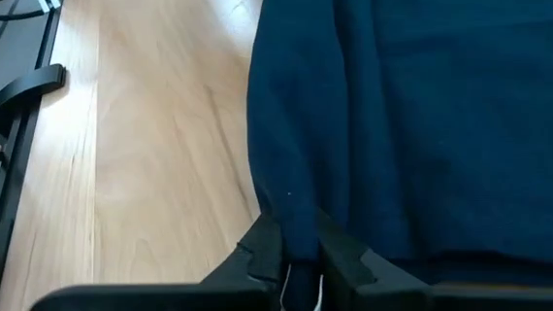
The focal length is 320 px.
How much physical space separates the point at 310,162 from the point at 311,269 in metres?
0.045

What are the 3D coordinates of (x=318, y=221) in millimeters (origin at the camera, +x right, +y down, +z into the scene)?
(12, 19, 91)

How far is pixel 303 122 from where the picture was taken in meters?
0.127

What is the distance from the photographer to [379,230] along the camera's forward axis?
0.117 meters

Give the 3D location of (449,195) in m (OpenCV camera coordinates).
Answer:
(0.065, 0.015, 0.119)

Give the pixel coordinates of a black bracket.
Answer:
[27, 90]

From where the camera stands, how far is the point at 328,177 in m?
0.120

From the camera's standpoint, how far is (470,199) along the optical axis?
0.118 m

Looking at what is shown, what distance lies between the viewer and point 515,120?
0.133 meters

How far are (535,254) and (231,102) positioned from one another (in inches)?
4.81

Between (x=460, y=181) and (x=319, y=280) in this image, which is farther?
(x=460, y=181)

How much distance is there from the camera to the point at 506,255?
4.26 inches

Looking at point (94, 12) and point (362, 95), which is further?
point (94, 12)

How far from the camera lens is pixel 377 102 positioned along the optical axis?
143mm

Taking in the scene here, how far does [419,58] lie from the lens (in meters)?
0.155

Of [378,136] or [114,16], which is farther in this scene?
[114,16]

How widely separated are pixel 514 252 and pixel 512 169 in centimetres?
3.2
